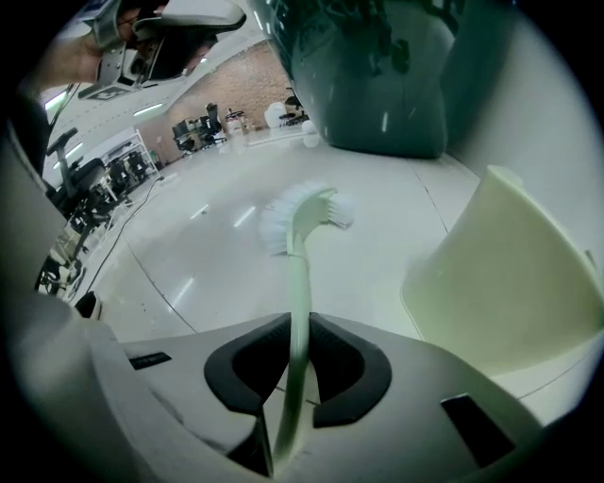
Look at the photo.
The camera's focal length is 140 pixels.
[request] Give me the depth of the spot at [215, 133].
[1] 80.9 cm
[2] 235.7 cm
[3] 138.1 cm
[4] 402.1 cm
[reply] [4] 402.1 cm
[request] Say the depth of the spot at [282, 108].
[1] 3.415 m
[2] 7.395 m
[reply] [1] 3.415 m
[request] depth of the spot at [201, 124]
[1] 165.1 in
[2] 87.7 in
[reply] [1] 165.1 in
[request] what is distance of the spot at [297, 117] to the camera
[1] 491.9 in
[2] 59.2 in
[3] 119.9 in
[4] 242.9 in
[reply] [3] 119.9 in
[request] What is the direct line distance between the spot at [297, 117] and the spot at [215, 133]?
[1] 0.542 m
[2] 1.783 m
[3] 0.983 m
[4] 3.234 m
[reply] [4] 3.234 m
